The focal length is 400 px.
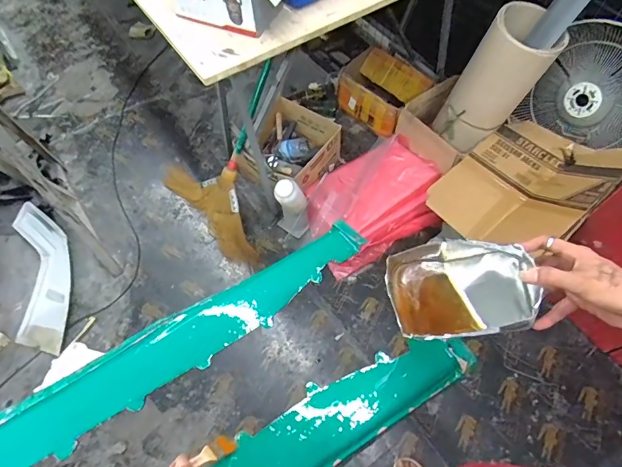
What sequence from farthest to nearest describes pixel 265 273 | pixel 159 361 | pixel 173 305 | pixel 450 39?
pixel 450 39 → pixel 173 305 → pixel 265 273 → pixel 159 361

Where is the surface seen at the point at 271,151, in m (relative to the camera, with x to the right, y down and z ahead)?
(-0.182, -0.385, 1.855)

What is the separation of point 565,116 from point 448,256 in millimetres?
1292

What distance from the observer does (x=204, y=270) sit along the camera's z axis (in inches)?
62.77

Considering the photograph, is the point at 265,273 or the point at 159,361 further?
the point at 265,273

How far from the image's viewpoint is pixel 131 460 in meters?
1.277

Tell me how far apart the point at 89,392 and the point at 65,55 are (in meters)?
2.311

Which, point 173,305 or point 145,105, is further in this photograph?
point 145,105

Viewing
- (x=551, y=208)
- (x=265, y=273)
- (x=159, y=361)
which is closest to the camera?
(x=159, y=361)

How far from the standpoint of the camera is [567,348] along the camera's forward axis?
4.834 feet

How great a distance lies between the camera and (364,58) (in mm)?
1934

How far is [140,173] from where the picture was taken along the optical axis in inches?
73.86

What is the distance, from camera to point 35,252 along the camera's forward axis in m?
1.667

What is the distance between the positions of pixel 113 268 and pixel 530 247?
5.050ft

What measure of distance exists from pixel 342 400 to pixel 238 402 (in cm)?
84.3

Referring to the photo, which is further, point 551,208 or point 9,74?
point 9,74

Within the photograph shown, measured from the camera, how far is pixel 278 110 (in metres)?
1.924

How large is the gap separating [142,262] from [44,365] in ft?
1.591

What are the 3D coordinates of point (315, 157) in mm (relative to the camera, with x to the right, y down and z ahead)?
(17, -323, 1695)

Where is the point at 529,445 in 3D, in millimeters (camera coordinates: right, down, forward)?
(724, 701, 1317)

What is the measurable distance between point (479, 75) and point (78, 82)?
6.681 ft

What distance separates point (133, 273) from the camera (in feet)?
5.260

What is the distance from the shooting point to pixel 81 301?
1526 mm
